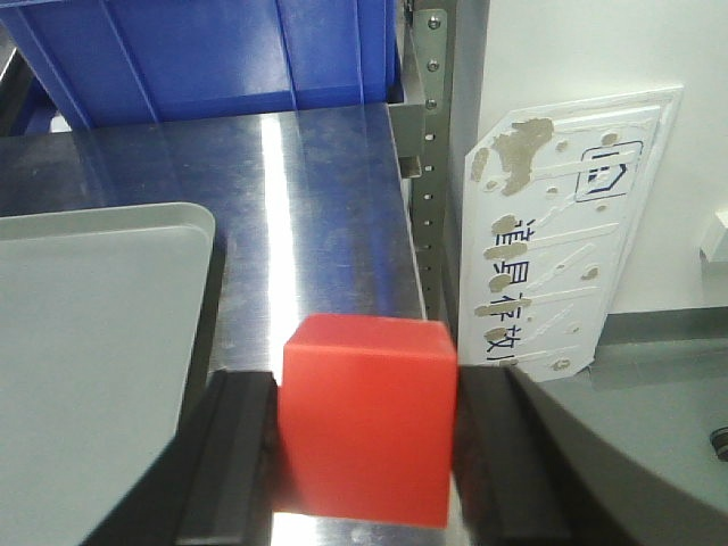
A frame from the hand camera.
Which way would a fan aimed from the bright red matte cube at pixel [366, 414] at the white placard at pixel [564, 228] push the air, left or right as seen by the camera?
[A] left [B] right
[B] right
Relative to the white placard at pixel [564, 228], is steering to the left a move away from or toward it?
[A] away from [B] toward
[A] away from
Moving your eyes downward from the top of the picture, which do you hit first: the bright red matte cube at pixel [366, 414] or the white placard at pixel [564, 228]?
[A] the white placard [B] the bright red matte cube
[A] the white placard
